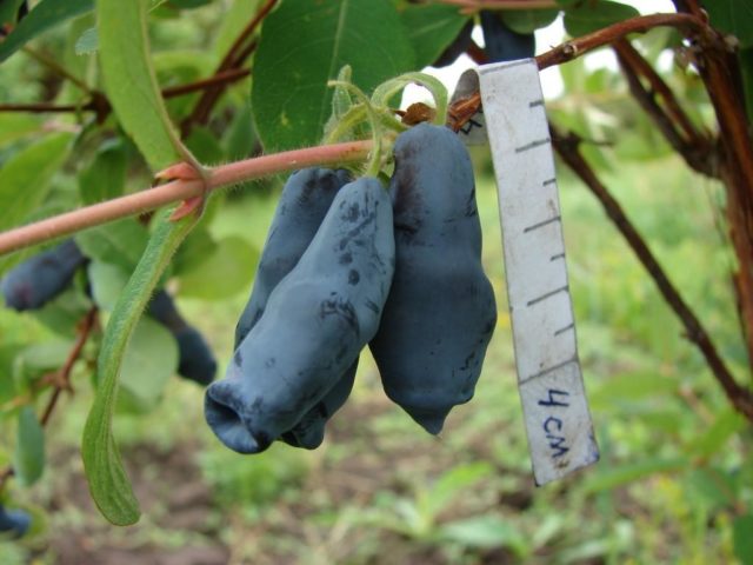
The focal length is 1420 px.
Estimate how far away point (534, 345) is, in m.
0.196
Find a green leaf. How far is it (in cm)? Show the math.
Pixel: (110, 373)
Opposite edges: (98, 507), (159, 215)
Size in pixels = sqrt((159 - 98)^2 + (507 - 215)^2) = 298 px
Physical size ≈ 4.0 cm
Distance = focal length * physical size / size in pixels = 1420 * 4.0 / 298 = 19.1 cm
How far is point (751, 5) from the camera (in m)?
0.217
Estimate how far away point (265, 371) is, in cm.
17.3
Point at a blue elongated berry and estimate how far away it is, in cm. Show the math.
Pixel: (433, 281)
Opposite edges: (433, 432), (435, 126)
Size in pixels = sqrt((435 - 433)^2 + (432 - 126)^2) = 306 px
Physical size ≈ 4.0 cm
Distance = focal length * physical size / size in pixels = 1420 * 4.0 / 306 = 18.6 cm
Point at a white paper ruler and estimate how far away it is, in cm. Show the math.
Pixel: (535, 271)
Opposite edges: (507, 62), (564, 476)
Size in pixels = sqrt((564 - 507)^2 + (476 - 62)^2) = 418 px
Physical size ≈ 5.7 cm
Distance = focal length * physical size / size in pixels = 1420 * 5.7 / 418 = 19.4 cm
